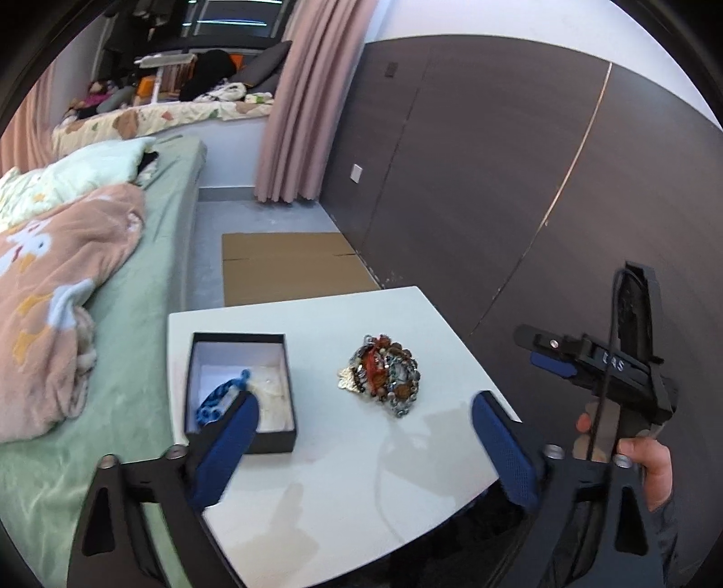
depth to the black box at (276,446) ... 23.5 cm
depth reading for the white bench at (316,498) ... 22.9 cm
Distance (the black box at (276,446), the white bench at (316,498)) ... 6.7 cm
